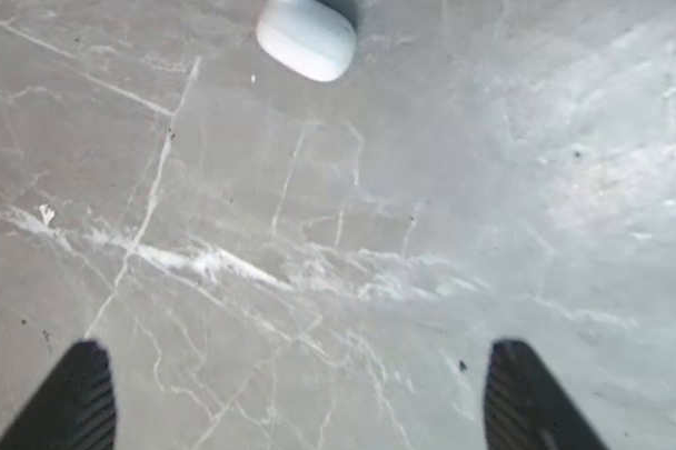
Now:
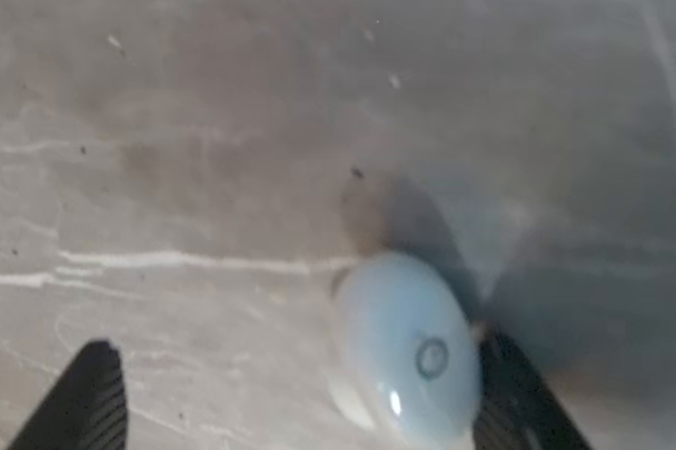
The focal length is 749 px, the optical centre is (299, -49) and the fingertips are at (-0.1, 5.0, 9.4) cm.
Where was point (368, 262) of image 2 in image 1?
out of view
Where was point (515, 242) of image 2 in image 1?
out of view
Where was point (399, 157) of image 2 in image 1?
out of view
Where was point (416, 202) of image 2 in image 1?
out of view
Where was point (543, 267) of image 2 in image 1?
out of view
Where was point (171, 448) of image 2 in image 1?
[58, 76]
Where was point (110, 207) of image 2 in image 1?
out of view
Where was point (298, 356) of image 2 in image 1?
out of view
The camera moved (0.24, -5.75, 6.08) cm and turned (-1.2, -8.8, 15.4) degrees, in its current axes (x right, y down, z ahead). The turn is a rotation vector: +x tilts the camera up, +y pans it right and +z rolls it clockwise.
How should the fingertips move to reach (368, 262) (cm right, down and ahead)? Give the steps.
In image 1: out of view, so can't triangulate
Depth ≈ 9.5 cm
Right of the camera ≈ 0.9 cm
Down from the camera ≈ 3.7 cm
From the fingertips = (right, down, depth) - fingertips = (0.9, 3.7, 9.5) - (-0.1, 5.0, 9.4) = (1.0, -1.3, 0.1) cm
Would closing now pinch that exact spot? maybe
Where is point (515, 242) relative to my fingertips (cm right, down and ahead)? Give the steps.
In image 1: out of view, so can't triangulate
Depth ≈ 8.4 cm
Right of the camera ≈ 2.4 cm
Down from the camera ≈ 3.1 cm
From the fingertips = (right, down, depth) - fingertips = (2.4, 3.1, 8.4) - (-0.1, 5.0, 9.4) = (2.5, -1.9, -1.0) cm
Would closing now pinch that exact spot? no
